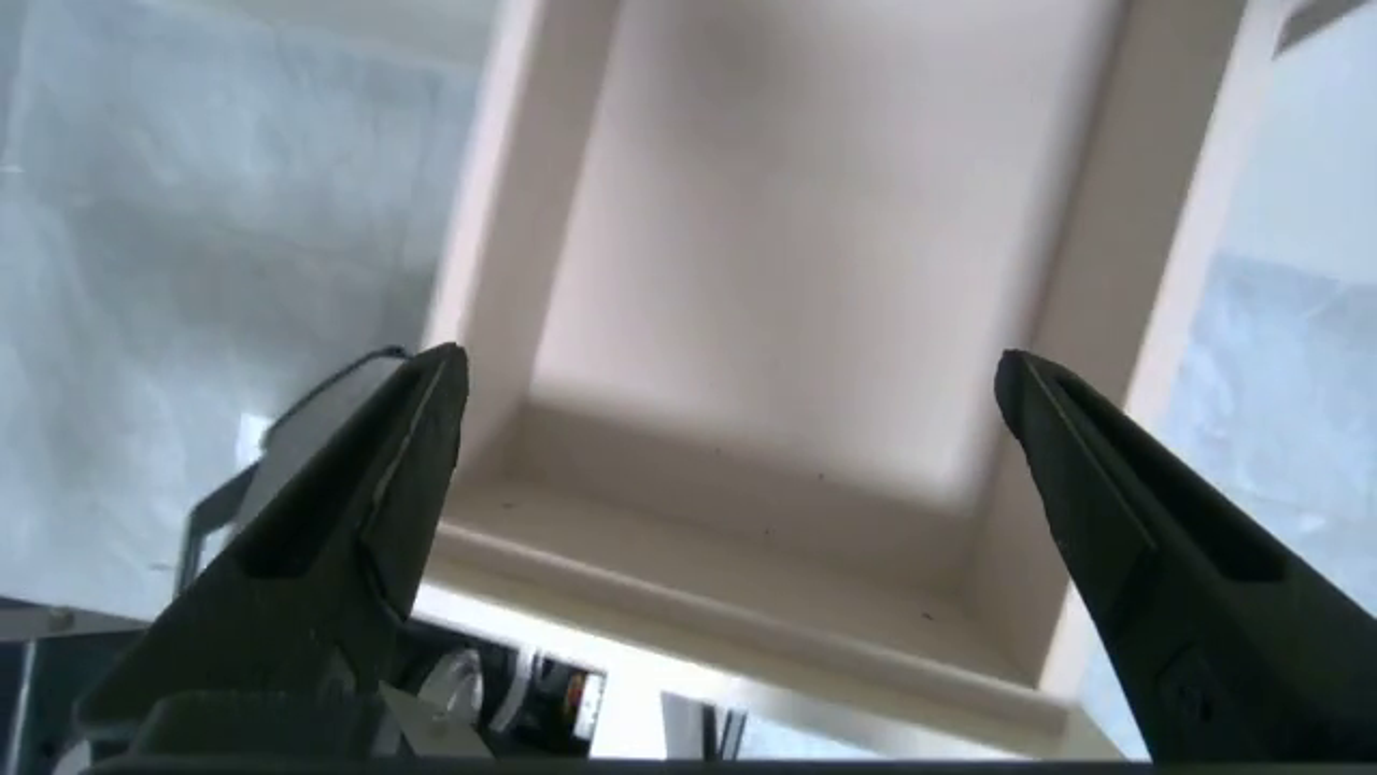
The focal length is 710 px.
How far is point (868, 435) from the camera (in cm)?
47.1
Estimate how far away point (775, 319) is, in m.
0.478
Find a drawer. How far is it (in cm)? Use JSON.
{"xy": [810, 196], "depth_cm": 47.9}
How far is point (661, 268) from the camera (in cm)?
48.8
